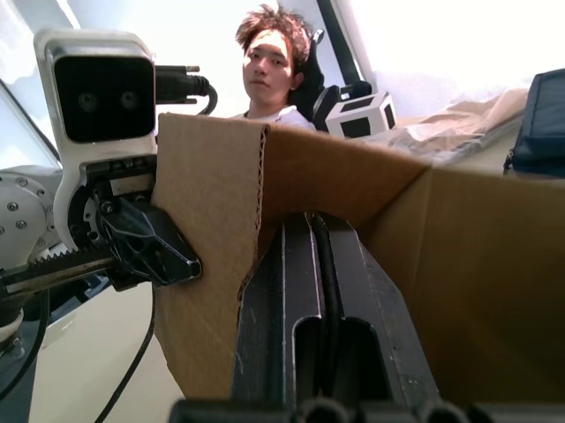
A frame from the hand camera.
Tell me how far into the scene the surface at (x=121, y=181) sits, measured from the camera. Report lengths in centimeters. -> About 16.6 centimetres
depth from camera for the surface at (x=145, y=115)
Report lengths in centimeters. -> About 16.7 centimetres
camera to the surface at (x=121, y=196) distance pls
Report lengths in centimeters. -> About 16.3 centimetres
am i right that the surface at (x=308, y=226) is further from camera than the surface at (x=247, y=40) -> No
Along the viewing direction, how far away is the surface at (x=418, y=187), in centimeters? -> About 11.0 centimetres
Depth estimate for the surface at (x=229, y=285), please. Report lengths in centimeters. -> About 9.8 centimetres
